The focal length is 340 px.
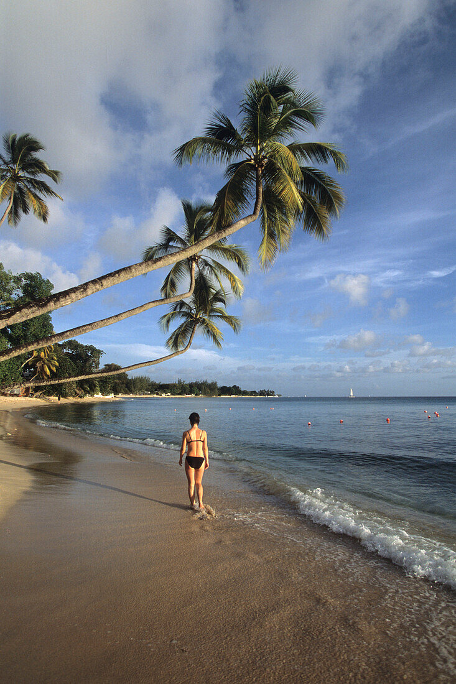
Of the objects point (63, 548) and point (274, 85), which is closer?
point (63, 548)

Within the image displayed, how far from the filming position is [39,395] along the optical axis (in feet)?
178

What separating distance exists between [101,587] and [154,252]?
1120 cm

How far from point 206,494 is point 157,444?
952 centimetres

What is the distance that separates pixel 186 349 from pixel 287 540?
8.20 metres

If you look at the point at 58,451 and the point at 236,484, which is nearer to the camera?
the point at 236,484

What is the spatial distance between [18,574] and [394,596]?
12.5 feet

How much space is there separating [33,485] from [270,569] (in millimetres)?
5613

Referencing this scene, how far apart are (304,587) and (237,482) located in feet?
17.9

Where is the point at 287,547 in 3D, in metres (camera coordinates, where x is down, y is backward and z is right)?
(2.77, -4.63, 0.80)

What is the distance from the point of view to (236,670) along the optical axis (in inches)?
92.5

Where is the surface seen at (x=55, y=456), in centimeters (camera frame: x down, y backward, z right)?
(374, -1120, -561)

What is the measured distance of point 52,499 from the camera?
618cm

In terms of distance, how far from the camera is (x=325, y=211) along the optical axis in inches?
398

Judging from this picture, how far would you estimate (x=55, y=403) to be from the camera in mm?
60375

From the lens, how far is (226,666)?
7.79 ft

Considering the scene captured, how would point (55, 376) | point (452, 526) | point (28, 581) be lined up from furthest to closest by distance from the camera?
point (55, 376)
point (452, 526)
point (28, 581)

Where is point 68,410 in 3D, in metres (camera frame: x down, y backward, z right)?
(8.80, -44.44, -20.58)

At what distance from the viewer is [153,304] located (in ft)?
25.2

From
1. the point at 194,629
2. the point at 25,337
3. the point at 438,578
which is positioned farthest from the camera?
the point at 25,337

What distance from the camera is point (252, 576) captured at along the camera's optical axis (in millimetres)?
3730

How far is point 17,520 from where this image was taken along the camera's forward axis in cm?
498

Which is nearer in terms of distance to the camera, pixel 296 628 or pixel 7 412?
pixel 296 628
